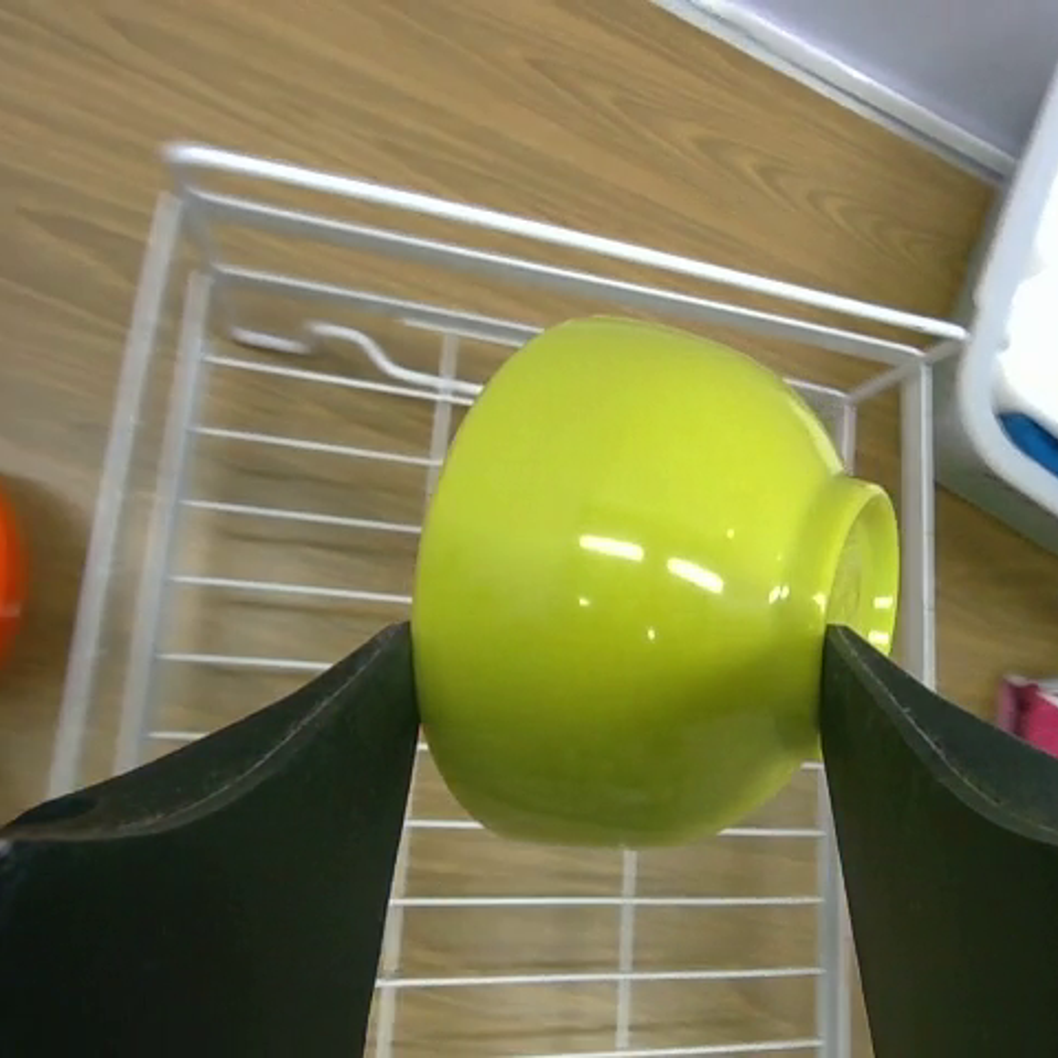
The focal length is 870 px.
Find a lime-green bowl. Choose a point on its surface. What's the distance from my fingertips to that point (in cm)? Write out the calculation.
Where the fingertips would meet: at (620, 648), depth ≈ 14.9 cm
Lime-green bowl: at (629, 585), depth ≈ 12.8 cm
Forward = object depth − fingertip depth = 12.8 − 14.9 = -2.1 cm
Right of the fingertips ≈ 0.2 cm
Down from the fingertips ≈ -1.2 cm
Total distance = √(forward² + right² + down²) = √((-2.1)² + 0.2² + (-1.2)²) = 2.4 cm
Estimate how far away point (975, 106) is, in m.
0.487
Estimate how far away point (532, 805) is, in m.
0.139
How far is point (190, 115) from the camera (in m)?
0.359
